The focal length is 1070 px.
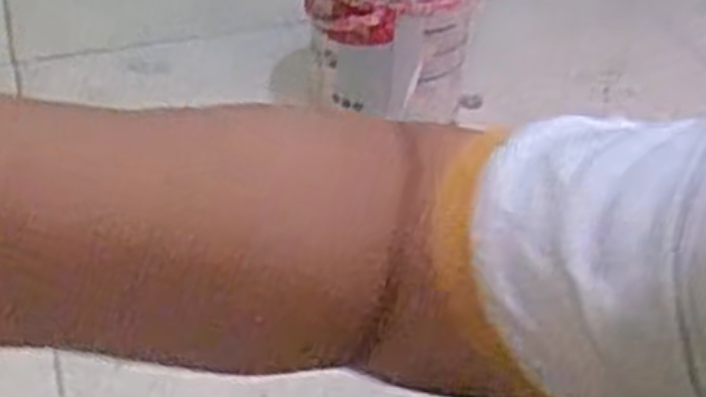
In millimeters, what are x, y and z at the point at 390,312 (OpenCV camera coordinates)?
(13, 39, 374)

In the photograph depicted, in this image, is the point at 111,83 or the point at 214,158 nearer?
the point at 214,158

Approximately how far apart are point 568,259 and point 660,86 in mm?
1132

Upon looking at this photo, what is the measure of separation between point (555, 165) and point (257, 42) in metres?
1.08

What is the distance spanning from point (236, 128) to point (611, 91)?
3.580 feet

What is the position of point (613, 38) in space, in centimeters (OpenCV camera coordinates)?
(36.1, -22.4, 150.5)

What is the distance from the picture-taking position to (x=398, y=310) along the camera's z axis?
373 mm

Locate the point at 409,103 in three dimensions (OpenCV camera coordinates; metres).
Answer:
(0.062, -0.106, 1.192)

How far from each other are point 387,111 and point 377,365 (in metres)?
0.85

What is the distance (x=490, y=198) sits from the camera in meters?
0.34

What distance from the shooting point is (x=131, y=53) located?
1.35m

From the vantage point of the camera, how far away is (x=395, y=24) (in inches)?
43.34

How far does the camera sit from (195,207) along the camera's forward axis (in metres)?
0.29

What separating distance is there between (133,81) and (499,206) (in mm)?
1092

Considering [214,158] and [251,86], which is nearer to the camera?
[214,158]

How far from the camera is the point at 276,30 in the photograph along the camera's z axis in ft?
4.52

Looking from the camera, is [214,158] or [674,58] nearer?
[214,158]

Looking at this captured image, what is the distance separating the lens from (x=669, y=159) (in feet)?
1.03

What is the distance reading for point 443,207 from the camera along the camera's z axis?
0.35 metres

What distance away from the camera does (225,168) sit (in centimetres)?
31.7

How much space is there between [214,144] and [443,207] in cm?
7.8
